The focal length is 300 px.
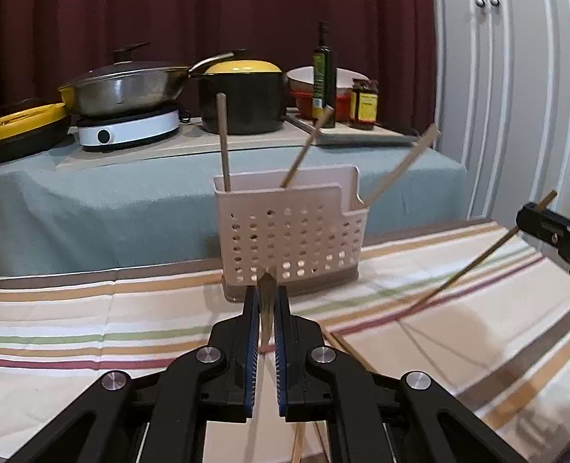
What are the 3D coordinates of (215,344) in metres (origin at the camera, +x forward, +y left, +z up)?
(0.085, 0.021, -0.034)

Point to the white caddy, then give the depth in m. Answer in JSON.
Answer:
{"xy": [286, 238], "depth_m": 0.350}

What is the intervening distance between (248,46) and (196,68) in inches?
11.72

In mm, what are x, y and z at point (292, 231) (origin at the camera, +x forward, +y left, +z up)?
(348, -9, -1)

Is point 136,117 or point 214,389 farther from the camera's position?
point 136,117

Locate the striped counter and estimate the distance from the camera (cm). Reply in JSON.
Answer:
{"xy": [69, 346], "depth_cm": 27.6}

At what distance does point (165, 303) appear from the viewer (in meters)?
0.37

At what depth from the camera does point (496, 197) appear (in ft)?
2.89

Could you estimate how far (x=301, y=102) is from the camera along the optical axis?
0.80 meters

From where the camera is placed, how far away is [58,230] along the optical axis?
47.2cm

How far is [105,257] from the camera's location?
517mm

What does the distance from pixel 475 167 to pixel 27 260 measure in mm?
1376

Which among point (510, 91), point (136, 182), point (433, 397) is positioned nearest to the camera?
point (433, 397)

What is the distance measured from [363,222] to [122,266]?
0.45 m

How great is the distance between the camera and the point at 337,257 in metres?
0.39

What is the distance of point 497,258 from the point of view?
45.9 cm

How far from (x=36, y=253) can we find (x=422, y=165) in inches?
34.56

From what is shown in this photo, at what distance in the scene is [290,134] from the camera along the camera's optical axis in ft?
2.28

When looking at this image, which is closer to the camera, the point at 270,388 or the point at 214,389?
the point at 214,389
